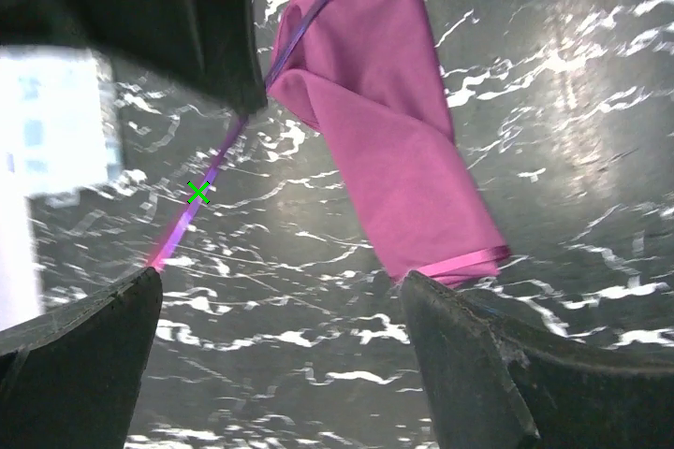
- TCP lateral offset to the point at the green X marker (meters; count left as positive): +0.09
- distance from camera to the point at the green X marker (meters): 0.41
